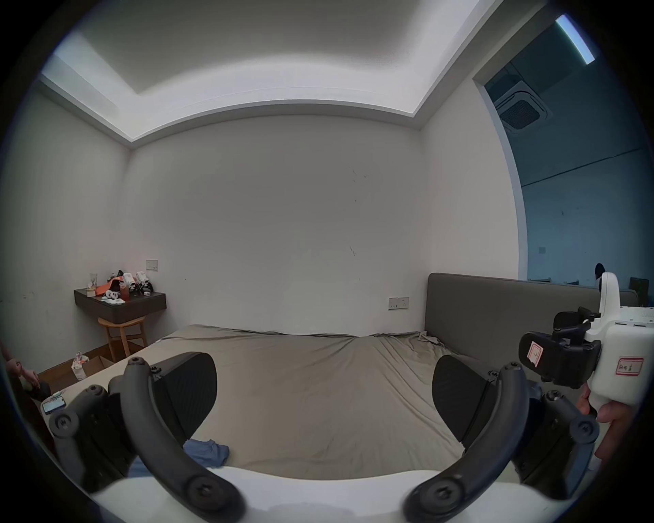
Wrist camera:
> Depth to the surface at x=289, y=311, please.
141 cm
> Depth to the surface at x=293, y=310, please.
141 cm
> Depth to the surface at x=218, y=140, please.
134 cm
